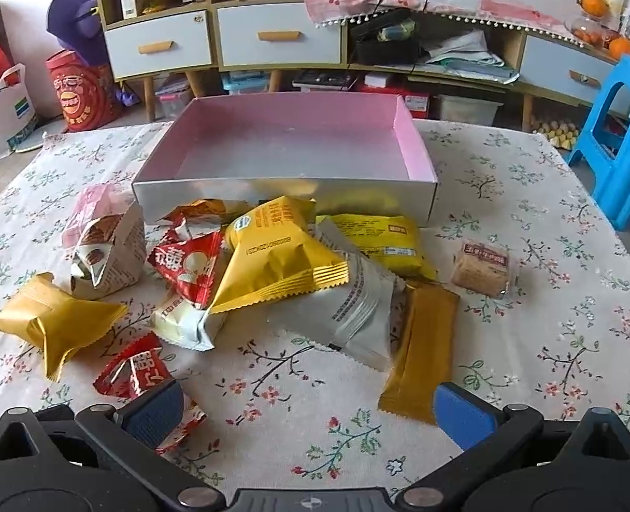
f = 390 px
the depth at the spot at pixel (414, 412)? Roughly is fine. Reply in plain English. Judging by eye, the spot at pixel (414, 412) is 0.19 meters from the camera.
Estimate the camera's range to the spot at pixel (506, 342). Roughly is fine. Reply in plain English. The distance between the camera and the spot at pixel (506, 342) comes out to 0.23 meters.
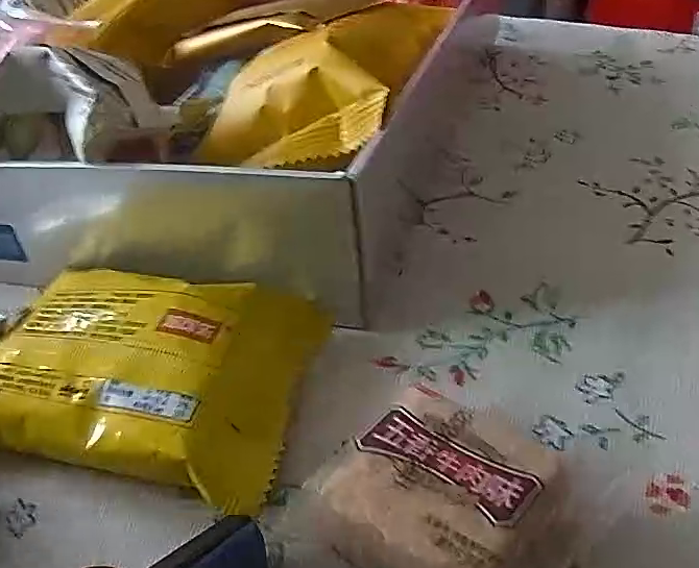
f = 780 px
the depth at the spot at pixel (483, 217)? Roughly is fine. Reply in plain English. Judging by eye, the spot at pixel (483, 217) is 0.23 meters from the camera.
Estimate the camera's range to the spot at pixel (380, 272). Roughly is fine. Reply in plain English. The distance between the camera and the spot at pixel (380, 272) comes out to 0.20 meters.
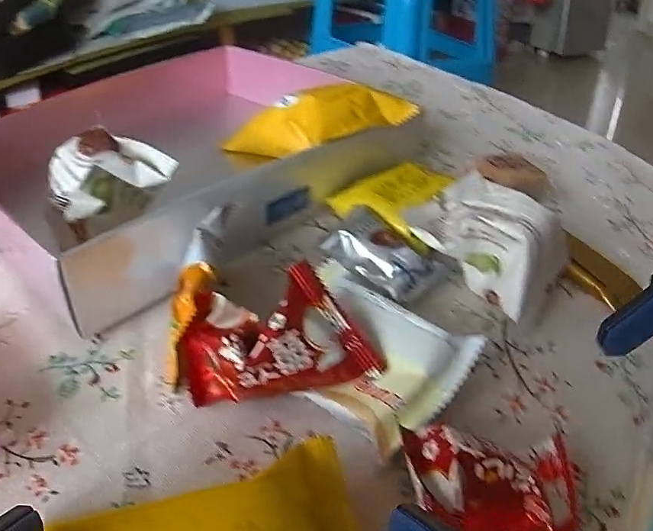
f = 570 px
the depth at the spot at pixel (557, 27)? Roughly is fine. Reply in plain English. Judging by eye, the spot at pixel (557, 27) is 1.86 meters from the camera.
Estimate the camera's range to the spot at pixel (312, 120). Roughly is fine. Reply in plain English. The distance between the camera and the spot at pixel (312, 120) comes out to 0.31 meters.
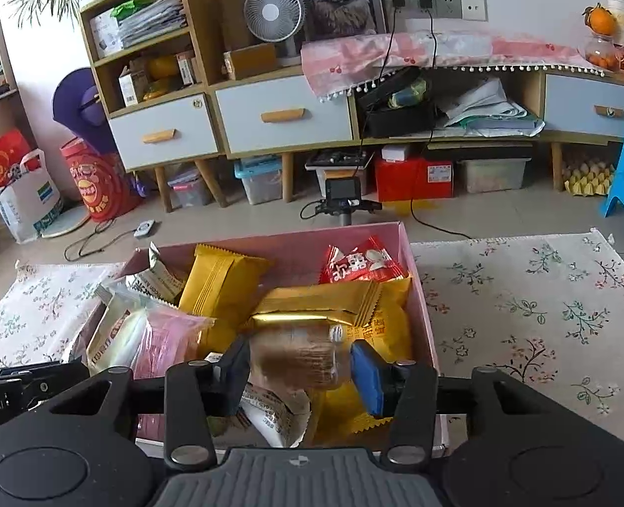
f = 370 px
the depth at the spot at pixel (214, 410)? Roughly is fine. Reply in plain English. Judging by eye, the spot at pixel (214, 410) is 0.09 meters from the camera.
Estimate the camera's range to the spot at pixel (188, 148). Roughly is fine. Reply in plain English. The distance between the camera and the spot at pixel (188, 148) comes out to 1.04 meters.
